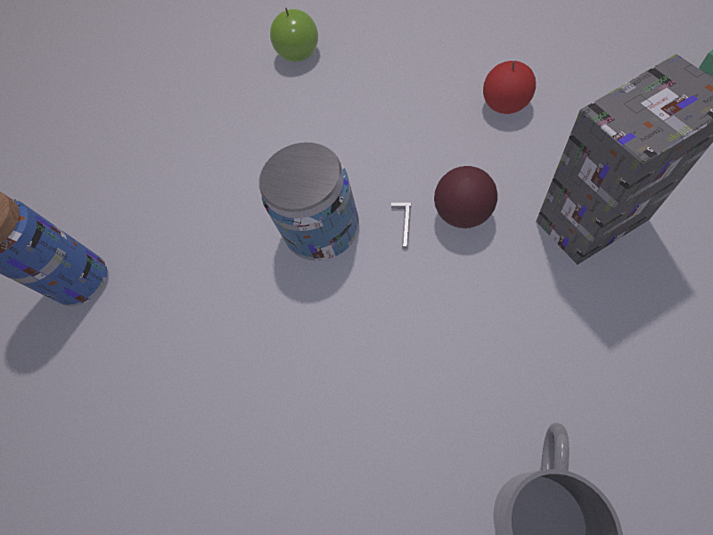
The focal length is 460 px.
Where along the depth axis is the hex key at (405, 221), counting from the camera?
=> 0.505 m
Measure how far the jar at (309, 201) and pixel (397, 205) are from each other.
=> 0.133 m
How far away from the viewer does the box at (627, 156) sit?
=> 0.326 m
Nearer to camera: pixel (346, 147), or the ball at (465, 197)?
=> the ball at (465, 197)
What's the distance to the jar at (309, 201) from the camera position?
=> 0.418 m
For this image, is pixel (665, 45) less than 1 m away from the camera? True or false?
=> true
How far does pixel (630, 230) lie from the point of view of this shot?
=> 0.463 m
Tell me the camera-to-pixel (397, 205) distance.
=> 0.516 m
